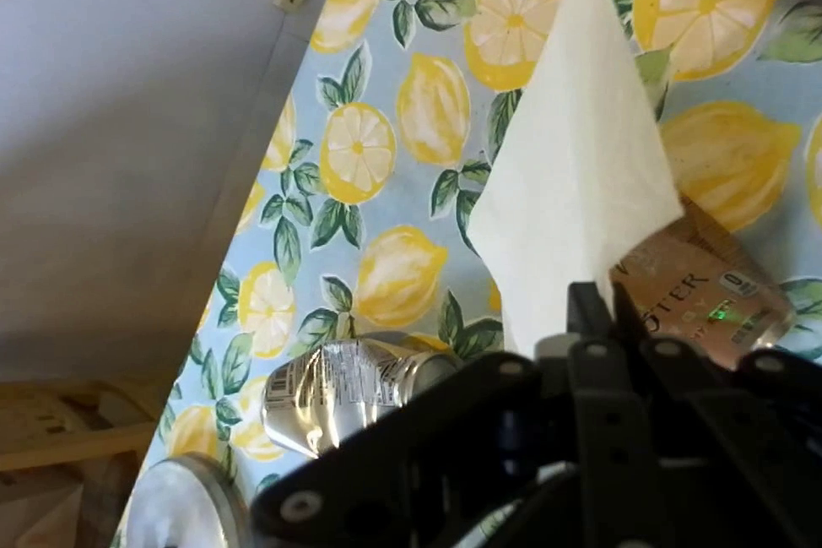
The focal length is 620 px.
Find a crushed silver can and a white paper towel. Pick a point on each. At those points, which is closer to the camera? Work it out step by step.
Crushed silver can: at (348, 382), depth: about 40.7 cm
White paper towel: at (577, 198), depth: about 17.5 cm
Compare the depths: 17.5 < 40.7
Closer to the camera: white paper towel
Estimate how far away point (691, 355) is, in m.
0.126
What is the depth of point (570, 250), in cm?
17.8
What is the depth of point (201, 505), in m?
0.506
